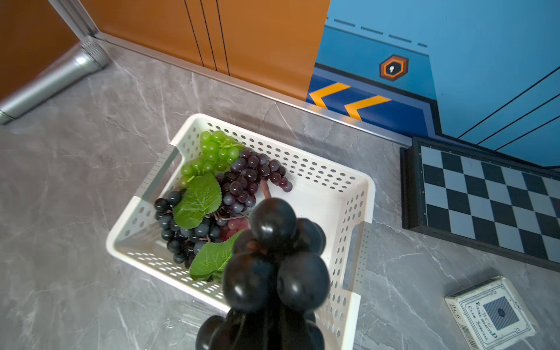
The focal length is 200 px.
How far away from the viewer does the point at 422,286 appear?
0.305 meters

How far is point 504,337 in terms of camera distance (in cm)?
26.9

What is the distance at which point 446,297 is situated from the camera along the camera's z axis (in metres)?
0.299

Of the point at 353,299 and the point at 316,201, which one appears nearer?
the point at 353,299

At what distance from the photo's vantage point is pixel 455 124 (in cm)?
39.4

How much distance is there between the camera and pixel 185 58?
1.680 feet

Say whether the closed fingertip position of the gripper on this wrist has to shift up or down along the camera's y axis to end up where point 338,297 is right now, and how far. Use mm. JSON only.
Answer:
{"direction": "down", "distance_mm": 97}

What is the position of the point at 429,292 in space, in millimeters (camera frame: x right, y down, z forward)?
(240, 175, 302)

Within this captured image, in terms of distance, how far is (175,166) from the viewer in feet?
1.133

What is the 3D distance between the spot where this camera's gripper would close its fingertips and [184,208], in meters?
0.218

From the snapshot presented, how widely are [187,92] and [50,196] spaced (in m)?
0.299

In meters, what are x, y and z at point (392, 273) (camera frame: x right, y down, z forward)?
(0.188, 0.152, 0.310)

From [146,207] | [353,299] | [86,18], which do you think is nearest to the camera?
[353,299]

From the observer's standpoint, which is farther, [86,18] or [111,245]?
[86,18]

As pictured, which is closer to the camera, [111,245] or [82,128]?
[111,245]

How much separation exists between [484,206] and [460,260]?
0.093 metres

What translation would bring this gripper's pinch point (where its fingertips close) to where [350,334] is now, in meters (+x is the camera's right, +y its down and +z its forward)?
(0.080, 0.110, 0.111)

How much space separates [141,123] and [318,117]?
37.3 centimetres

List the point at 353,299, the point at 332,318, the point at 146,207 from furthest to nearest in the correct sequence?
the point at 146,207 > the point at 332,318 > the point at 353,299

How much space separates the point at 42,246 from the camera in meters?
0.302

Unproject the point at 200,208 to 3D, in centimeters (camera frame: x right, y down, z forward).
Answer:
(-10.1, 4.9, 27.1)

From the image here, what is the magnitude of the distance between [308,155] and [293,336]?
0.821ft

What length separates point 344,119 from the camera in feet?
1.505

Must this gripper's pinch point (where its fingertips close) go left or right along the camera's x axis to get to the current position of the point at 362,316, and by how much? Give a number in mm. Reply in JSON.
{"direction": "right", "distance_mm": 128}

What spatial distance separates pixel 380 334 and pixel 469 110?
392 mm

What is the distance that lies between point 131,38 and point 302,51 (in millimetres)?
470

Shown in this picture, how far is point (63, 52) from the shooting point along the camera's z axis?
511mm
